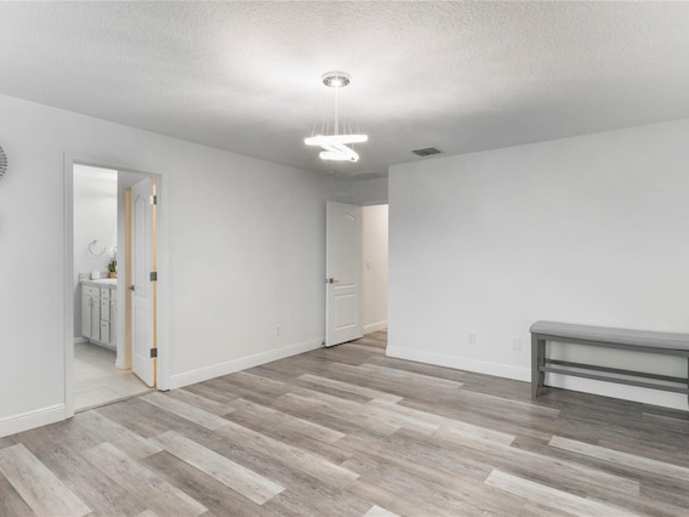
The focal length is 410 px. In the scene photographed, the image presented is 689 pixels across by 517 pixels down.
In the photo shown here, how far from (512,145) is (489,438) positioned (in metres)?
3.00

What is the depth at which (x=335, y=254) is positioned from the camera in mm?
6031

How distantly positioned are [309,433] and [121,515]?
1.32 meters

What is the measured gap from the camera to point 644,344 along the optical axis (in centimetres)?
332

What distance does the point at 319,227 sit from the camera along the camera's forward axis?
6001 millimetres

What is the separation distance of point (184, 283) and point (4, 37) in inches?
99.2

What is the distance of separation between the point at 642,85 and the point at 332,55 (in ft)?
7.17

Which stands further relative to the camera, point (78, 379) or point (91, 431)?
point (78, 379)

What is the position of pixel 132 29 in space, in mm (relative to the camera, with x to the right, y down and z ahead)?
(-1123, -1215, 2202)

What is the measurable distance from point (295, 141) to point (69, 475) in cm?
330

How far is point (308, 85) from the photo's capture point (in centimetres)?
289

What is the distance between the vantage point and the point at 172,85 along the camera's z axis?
2909 millimetres

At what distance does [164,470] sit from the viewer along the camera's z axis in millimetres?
2613

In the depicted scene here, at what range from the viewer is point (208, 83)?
9.38ft

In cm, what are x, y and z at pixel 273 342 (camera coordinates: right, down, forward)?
(-91, 108, 529)

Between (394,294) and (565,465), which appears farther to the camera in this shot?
(394,294)

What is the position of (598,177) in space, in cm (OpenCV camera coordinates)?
(247, -78, 392)

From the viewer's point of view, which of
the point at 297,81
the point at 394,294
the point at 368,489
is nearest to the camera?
the point at 368,489

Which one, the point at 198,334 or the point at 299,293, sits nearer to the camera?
the point at 198,334

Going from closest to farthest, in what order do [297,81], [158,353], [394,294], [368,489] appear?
[368,489] < [297,81] < [158,353] < [394,294]

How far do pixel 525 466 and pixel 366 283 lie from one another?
465cm

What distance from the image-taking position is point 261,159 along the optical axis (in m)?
5.09

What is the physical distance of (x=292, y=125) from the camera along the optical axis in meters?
3.76
